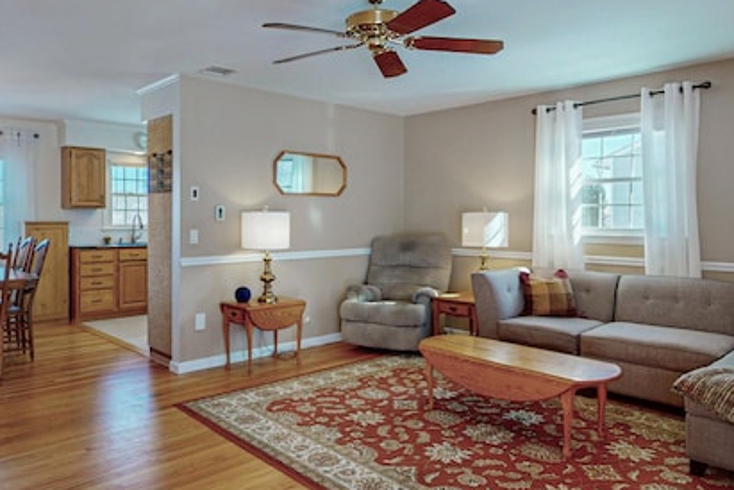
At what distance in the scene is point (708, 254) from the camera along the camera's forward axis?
14.5 feet

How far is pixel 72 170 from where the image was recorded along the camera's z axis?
6.53 meters

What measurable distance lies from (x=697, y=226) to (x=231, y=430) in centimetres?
370

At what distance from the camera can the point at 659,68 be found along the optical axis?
4535mm

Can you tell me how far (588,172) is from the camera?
5050mm

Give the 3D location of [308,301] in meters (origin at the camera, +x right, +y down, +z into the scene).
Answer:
(-0.59, 0.56, 5.43)

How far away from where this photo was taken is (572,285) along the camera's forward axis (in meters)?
4.76

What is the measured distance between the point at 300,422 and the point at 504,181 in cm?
324

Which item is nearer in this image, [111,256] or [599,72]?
[599,72]

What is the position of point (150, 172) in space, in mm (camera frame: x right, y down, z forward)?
(-1923, -639, 4817)

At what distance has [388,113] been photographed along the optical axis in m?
6.18

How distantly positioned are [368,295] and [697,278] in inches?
106

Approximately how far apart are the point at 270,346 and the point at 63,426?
6.92 feet

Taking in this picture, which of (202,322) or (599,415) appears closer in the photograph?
(599,415)

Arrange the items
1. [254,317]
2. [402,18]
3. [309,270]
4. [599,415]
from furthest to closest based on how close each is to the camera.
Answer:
1. [309,270]
2. [254,317]
3. [599,415]
4. [402,18]

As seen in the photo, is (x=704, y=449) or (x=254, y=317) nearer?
(x=704, y=449)

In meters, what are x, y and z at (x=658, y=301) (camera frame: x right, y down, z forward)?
(2.15, 0.42, 4.32)

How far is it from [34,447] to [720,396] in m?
3.51

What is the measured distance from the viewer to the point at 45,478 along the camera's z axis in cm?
258

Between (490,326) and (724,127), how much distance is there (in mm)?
2229

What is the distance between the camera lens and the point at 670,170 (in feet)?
14.7

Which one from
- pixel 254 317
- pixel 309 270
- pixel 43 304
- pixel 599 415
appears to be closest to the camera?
pixel 599 415

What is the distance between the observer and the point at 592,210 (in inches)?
198
